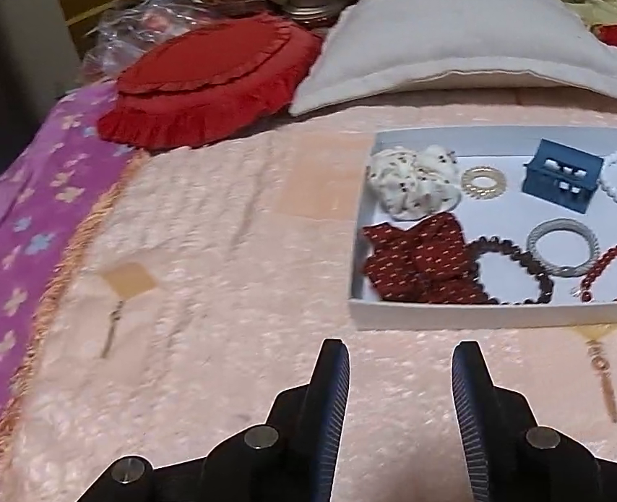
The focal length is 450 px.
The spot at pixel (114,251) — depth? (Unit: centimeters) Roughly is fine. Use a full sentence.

Looking through the camera, the spot at pixel (114,251) is about 44 centimeters away.

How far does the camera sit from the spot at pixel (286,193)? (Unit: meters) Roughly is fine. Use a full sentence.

In camera coordinates, the spot at pixel (286,193) has a depth of 0.43 meters.

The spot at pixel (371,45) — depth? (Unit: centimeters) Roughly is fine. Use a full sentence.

In camera coordinates, the spot at pixel (371,45) has a depth of 49 centimeters.

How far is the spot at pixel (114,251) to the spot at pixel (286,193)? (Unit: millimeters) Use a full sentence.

The 3D distance between the spot at pixel (114,251) and the spot at pixel (286,193) comes to 194 millimeters.

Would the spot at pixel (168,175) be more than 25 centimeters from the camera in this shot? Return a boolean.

True

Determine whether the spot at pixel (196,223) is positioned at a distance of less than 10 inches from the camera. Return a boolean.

False

